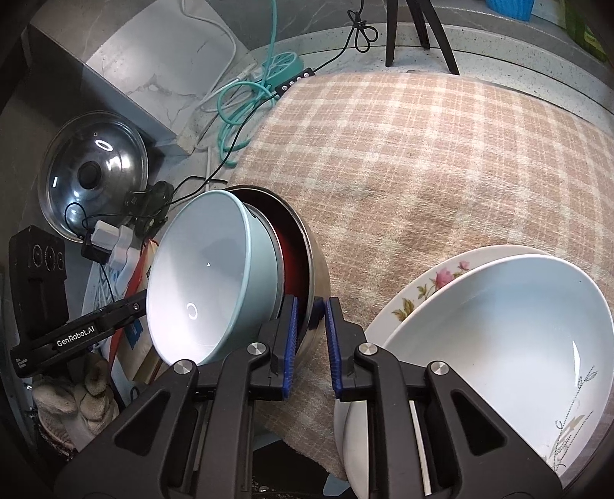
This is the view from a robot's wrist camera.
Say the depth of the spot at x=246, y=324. Roughly 9.9 centimetres from the viewpoint.
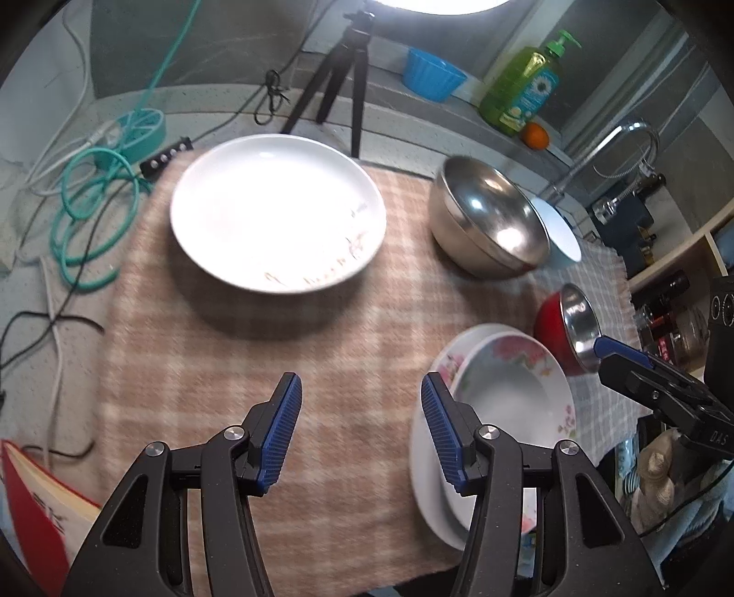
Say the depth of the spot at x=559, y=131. Roughly 54.5 centimetres from the viewpoint.
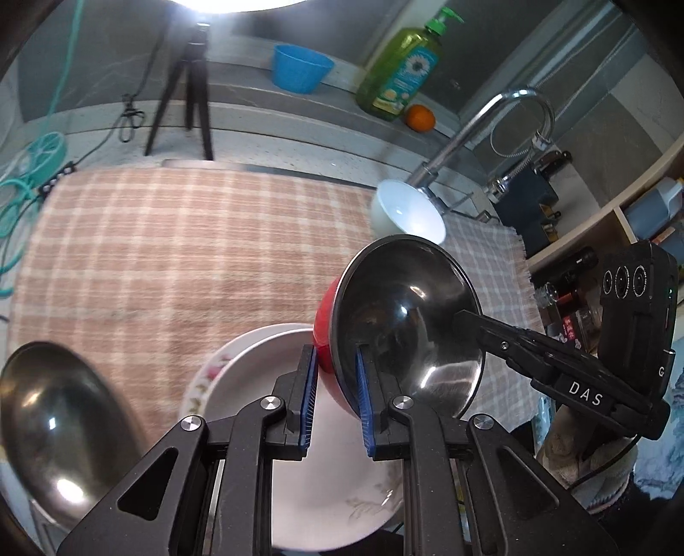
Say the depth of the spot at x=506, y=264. Roughly 51.4 centimetres from the viewpoint.
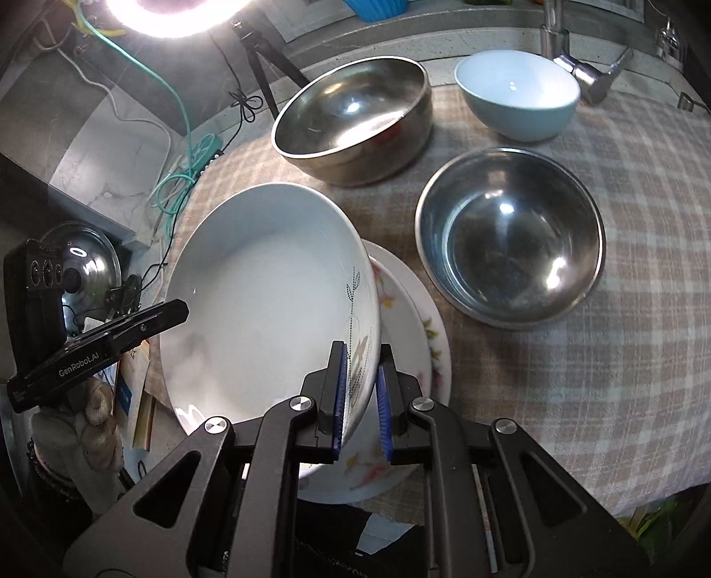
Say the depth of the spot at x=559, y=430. Roughly 13.0 centimetres from the viewpoint.
